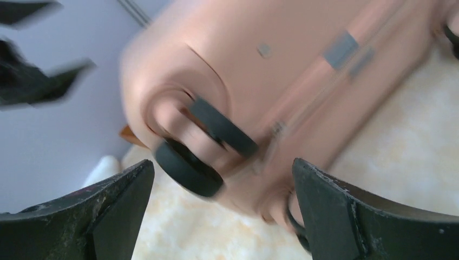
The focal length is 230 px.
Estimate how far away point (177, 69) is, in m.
0.181
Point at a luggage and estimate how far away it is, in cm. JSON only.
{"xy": [257, 85], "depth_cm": 20.7}
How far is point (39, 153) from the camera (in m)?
0.685
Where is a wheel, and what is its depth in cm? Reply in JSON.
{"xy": [193, 174], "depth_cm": 15.0}
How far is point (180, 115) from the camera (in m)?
0.164
